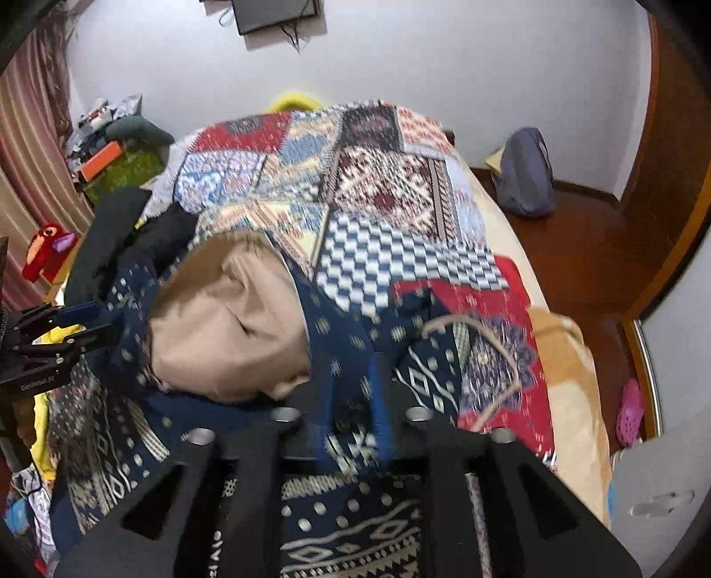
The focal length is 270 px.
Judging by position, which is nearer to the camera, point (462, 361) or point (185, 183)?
point (462, 361)

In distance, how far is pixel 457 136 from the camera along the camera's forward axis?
118.5 cm

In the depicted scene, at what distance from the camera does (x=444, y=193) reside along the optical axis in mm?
438

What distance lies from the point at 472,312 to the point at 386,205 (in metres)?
0.244

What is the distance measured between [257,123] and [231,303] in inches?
23.85

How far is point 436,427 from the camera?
0.070m

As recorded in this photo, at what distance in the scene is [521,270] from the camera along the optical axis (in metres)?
0.362

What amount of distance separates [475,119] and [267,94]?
1.077 metres

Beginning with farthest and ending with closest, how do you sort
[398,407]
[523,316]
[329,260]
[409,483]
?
[329,260] > [523,316] > [409,483] > [398,407]

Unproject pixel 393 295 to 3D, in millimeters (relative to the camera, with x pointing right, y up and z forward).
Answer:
(52, -2, 309)

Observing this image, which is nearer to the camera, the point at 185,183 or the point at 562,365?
the point at 562,365

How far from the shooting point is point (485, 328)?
25.1 cm

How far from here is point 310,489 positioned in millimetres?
168

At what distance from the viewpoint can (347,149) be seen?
0.474 metres

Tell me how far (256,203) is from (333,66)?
1116 mm

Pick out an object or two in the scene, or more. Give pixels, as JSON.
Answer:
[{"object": "cord", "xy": [508, 357]}]

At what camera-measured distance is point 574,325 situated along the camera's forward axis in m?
0.251

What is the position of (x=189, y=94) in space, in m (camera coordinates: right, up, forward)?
(-0.897, 1.140, 1.059)
